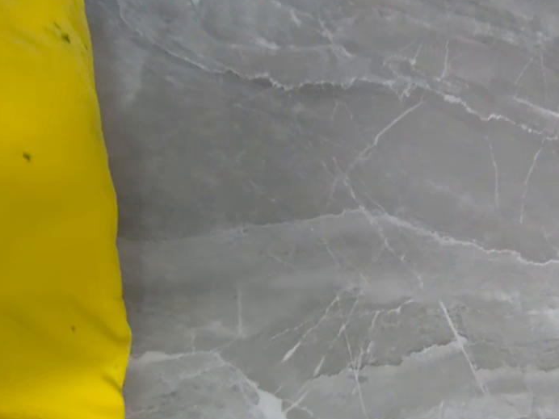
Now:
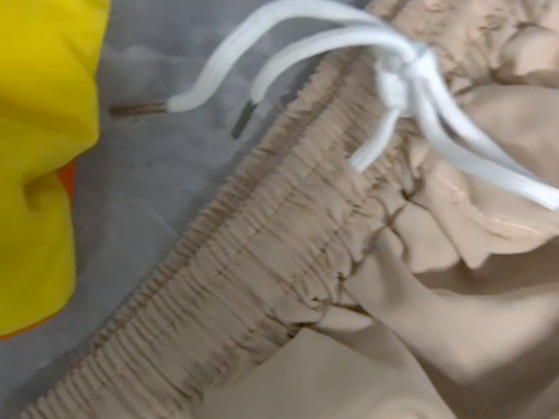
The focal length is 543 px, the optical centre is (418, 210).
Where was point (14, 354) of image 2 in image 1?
out of view
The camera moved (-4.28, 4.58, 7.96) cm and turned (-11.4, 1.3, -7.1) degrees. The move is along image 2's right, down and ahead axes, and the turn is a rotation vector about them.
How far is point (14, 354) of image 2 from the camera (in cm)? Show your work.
In image 1: out of view, so can't triangulate
Depth by eye ≈ 16.0 cm
